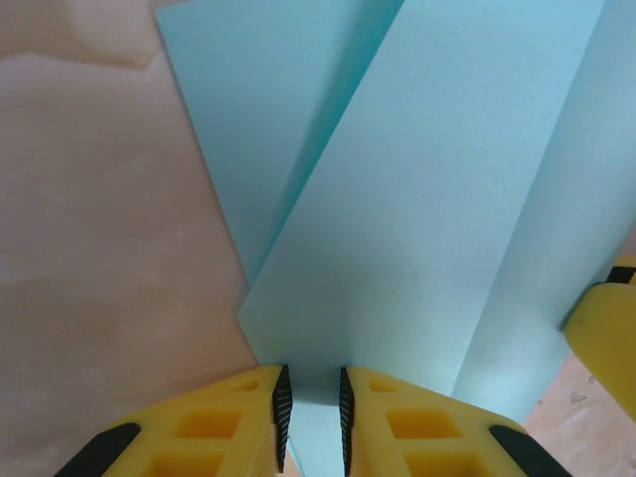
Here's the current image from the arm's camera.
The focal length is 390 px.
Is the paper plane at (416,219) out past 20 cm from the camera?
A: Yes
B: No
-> B
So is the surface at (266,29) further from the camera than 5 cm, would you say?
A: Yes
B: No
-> A
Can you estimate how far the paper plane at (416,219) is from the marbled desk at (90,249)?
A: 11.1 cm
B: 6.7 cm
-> B
